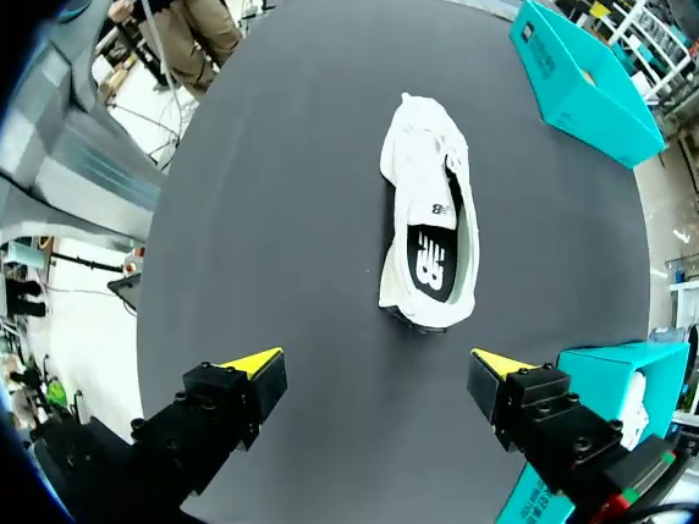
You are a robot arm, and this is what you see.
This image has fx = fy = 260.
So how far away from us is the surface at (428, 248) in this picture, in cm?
26.3 cm.
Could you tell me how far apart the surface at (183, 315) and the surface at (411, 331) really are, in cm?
31.1 cm.
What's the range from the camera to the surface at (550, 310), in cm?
27.3 cm.
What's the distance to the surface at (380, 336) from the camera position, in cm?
28.8 cm.
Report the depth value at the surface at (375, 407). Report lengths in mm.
275 mm.
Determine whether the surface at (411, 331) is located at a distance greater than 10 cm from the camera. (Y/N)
Y.
